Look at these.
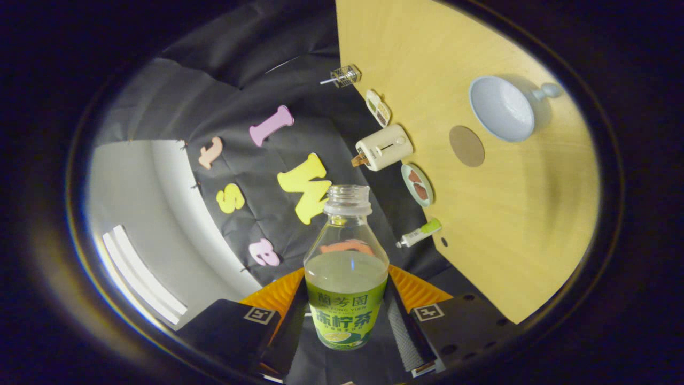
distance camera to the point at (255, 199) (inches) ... 38.6
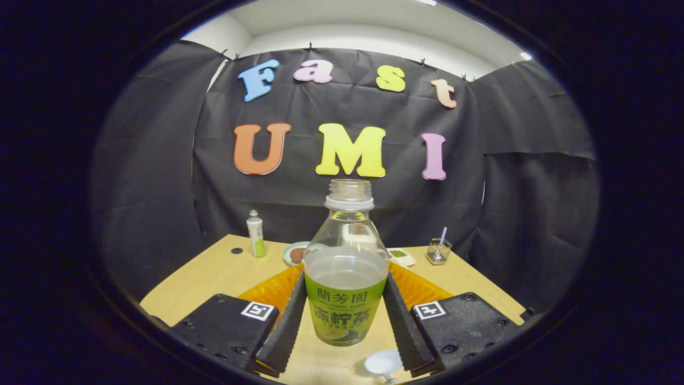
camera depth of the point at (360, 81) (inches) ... 30.8
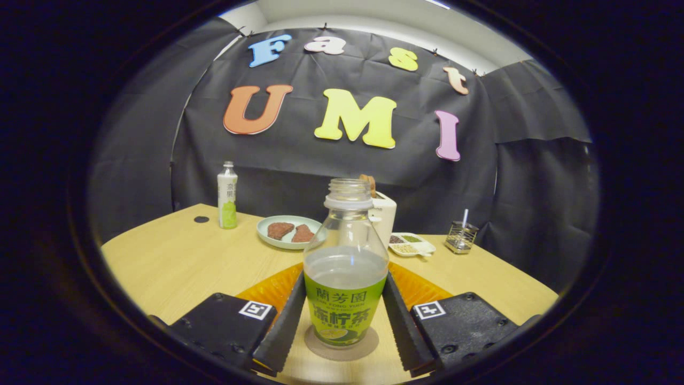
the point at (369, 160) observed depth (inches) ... 26.5
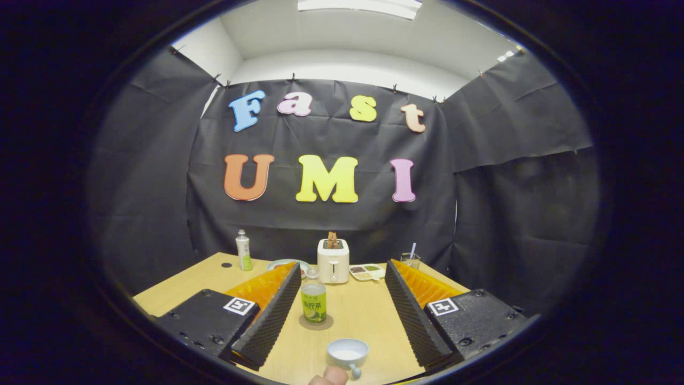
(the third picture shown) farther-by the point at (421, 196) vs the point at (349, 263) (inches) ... 24.2
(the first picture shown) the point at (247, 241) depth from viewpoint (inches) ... 42.4
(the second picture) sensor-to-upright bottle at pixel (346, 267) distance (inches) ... 3.9
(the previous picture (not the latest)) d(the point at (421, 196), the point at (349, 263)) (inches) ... 27.6
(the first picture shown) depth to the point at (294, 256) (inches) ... 41.6
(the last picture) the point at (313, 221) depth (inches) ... 35.5
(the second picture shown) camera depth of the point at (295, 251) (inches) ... 25.4
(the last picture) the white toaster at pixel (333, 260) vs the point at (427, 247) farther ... point at (427, 247)
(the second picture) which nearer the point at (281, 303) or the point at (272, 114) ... point at (281, 303)
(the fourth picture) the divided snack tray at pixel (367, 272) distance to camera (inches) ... 27.0
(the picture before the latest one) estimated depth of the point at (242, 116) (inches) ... 22.4
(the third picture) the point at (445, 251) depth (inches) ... 17.9
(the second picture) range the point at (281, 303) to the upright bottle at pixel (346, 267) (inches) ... 2.0
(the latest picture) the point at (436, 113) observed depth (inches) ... 43.4
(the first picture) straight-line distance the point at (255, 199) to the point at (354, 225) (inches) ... 41.1
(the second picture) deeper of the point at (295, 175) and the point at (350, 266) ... point at (295, 175)
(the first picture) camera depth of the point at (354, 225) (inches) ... 4.5
